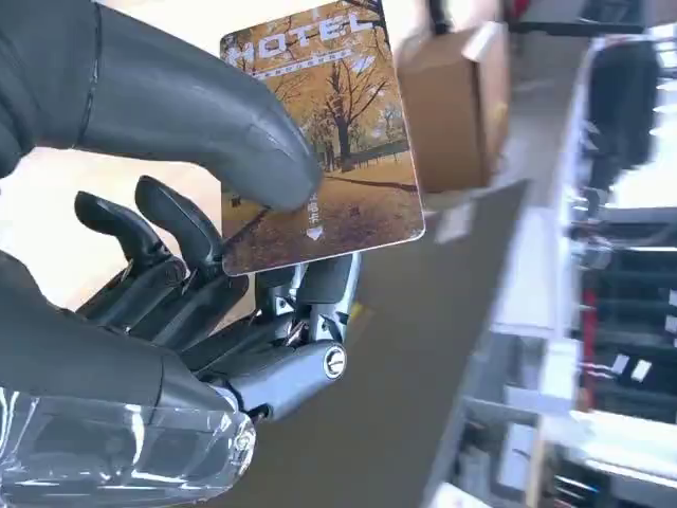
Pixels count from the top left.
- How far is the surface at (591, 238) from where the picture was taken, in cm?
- Around 62.7 centimetres.
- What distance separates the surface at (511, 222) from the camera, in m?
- It's roughly 0.393 metres from the lens.
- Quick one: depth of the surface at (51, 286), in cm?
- It's 30.4 centimetres away.
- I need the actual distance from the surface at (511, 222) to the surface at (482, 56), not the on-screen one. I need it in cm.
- Straight line: 45.1 centimetres.
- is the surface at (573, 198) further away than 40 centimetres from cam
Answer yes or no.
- yes
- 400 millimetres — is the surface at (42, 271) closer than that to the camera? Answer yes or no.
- yes
